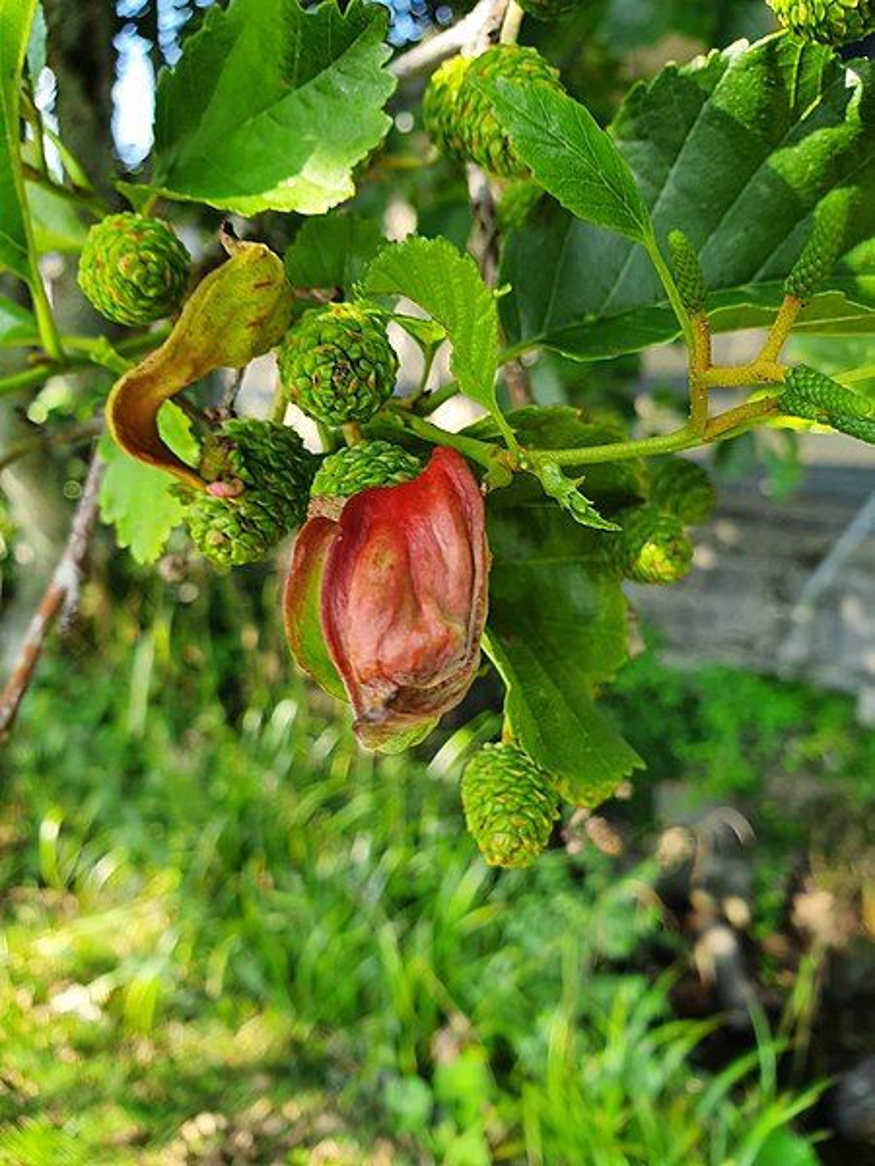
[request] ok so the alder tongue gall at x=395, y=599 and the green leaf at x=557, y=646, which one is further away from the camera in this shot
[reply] the green leaf
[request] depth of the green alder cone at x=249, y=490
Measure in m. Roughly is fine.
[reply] 0.21 m
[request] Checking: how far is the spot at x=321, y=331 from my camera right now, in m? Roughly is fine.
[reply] 0.19 m
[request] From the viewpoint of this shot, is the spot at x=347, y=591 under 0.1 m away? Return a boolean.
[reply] false
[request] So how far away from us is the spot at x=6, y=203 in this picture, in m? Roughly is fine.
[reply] 0.22 m
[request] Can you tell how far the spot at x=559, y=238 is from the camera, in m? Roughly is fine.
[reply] 0.24 m
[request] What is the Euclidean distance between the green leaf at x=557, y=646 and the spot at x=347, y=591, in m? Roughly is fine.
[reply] 0.05 m
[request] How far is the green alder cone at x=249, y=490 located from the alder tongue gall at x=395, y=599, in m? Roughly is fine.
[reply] 0.03 m
